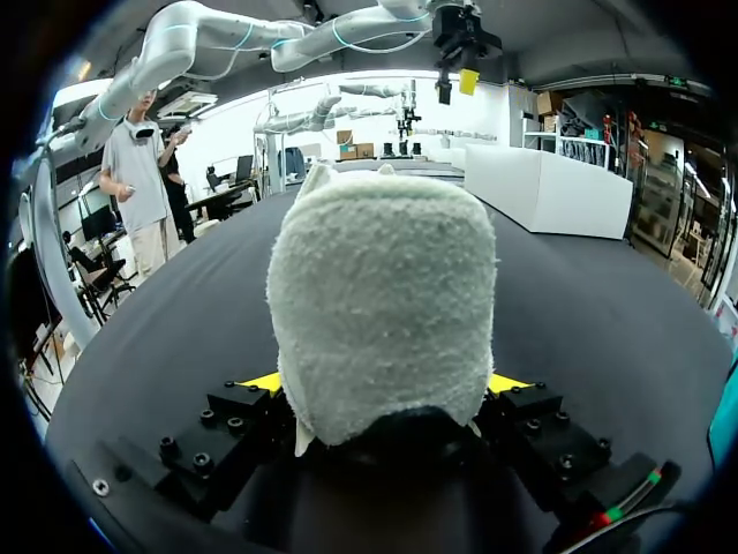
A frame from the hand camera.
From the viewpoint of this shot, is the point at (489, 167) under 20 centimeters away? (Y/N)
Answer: N
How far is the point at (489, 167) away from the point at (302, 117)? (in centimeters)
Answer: 155 centimeters
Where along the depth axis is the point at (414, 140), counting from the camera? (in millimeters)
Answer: 3480 millimeters
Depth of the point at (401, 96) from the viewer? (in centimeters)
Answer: 123 centimeters
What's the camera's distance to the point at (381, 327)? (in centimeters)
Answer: 6 centimeters
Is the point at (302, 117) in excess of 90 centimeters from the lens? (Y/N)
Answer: Y
